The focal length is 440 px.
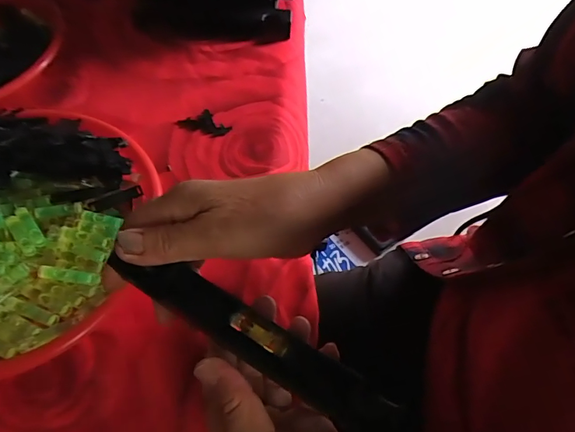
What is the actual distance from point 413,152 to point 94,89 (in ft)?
1.23

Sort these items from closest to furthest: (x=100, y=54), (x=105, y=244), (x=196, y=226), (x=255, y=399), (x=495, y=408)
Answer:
(x=255, y=399) < (x=196, y=226) < (x=495, y=408) < (x=105, y=244) < (x=100, y=54)

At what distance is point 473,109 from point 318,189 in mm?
146

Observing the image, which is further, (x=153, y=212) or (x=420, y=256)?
(x=420, y=256)

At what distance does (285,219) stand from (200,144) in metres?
0.24

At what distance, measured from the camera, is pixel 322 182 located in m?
0.27

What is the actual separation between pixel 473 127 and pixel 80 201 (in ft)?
1.05

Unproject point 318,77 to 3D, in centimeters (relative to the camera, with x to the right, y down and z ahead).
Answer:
(9.1, -41.2, 129.7)

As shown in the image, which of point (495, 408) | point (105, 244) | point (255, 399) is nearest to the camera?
point (255, 399)

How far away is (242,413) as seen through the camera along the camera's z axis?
0.22 m

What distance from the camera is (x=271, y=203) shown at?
0.25m

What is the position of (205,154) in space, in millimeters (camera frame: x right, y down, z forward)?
(-85, -64, 454)

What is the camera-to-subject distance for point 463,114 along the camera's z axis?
1.045 feet

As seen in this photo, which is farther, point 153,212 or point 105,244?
point 105,244

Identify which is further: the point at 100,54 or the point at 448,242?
the point at 100,54

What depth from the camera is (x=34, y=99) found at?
1.502 feet

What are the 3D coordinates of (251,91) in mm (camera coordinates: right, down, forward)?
(-42, -146, 513)

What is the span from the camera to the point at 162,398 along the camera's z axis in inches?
12.41

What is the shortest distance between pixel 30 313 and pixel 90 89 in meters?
0.27

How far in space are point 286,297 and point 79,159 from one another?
217 mm

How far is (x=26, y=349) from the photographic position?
31.2 cm

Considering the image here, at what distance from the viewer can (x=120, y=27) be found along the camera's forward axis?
0.55 metres

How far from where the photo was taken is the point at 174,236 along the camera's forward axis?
0.25 metres
